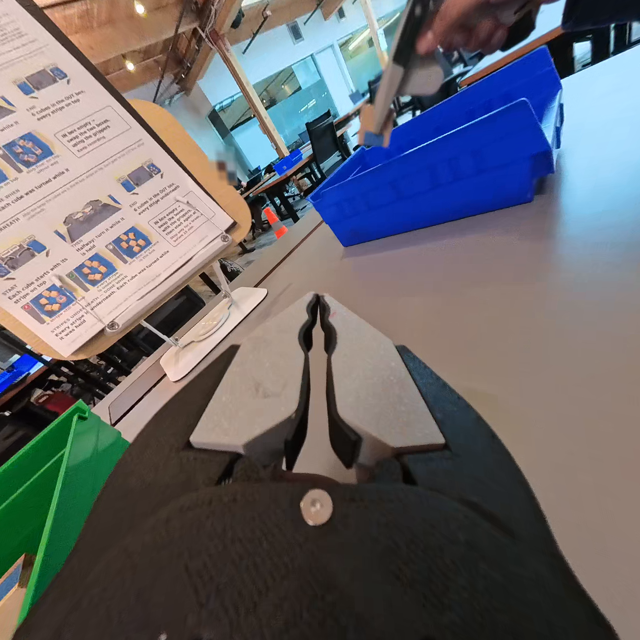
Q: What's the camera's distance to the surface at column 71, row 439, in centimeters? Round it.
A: 20 cm
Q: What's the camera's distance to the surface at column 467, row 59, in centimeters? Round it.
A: 192 cm
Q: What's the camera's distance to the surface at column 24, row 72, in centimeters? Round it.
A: 33 cm
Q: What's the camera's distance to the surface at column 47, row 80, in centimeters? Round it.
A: 34 cm
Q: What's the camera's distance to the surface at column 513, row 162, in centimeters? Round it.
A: 27 cm
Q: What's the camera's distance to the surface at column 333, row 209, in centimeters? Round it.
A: 41 cm
